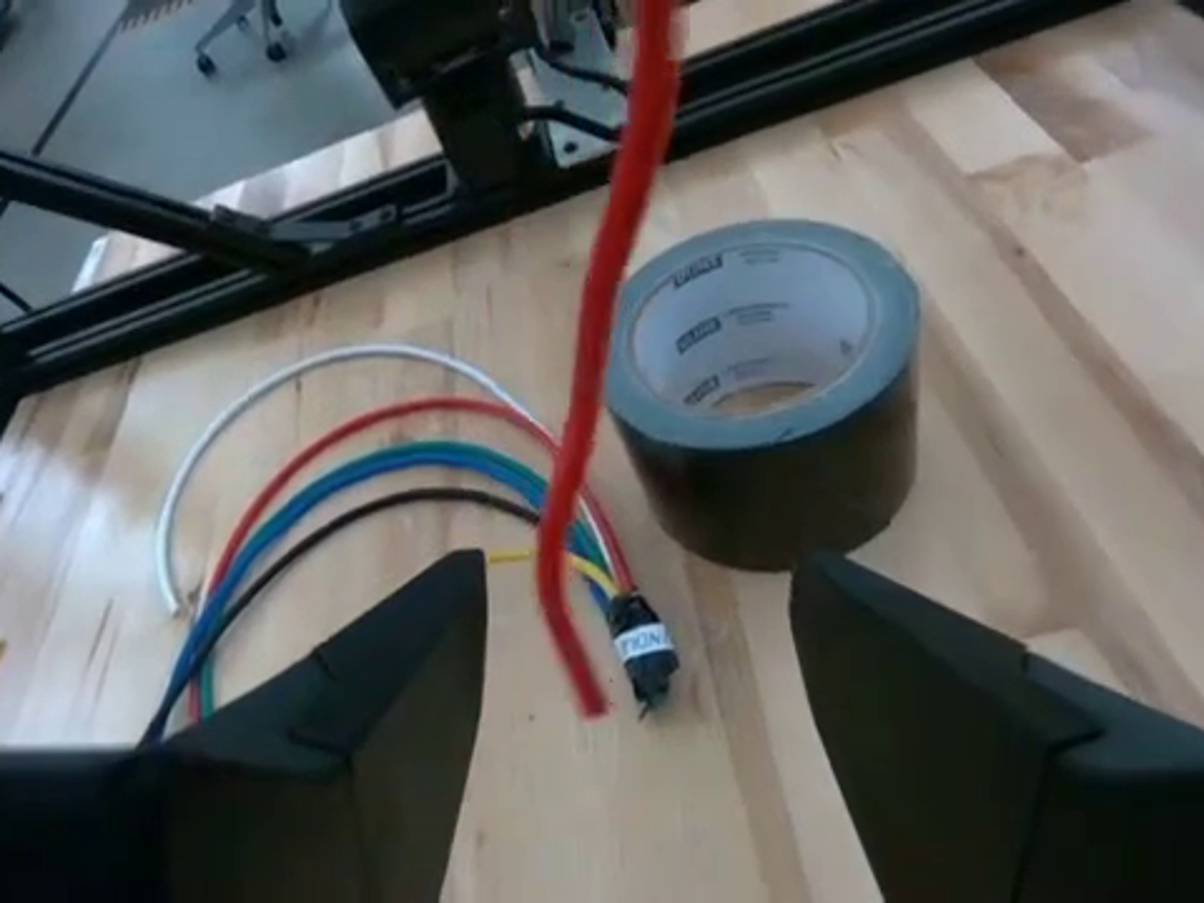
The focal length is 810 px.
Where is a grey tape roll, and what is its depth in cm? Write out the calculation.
Location: (773, 304)
Edges: (755, 568), (766, 222)
Size in the image = sqrt((766 - 755)**2 + (568 - 222)**2) = 346 px
Physical size ~ 12.4 cm
Depth = focal length * physical size / size in the image = 810 * 12.4 / 346 = 29.0 cm
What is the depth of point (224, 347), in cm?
49.9
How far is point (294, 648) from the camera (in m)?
0.337
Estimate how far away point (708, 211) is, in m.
0.430
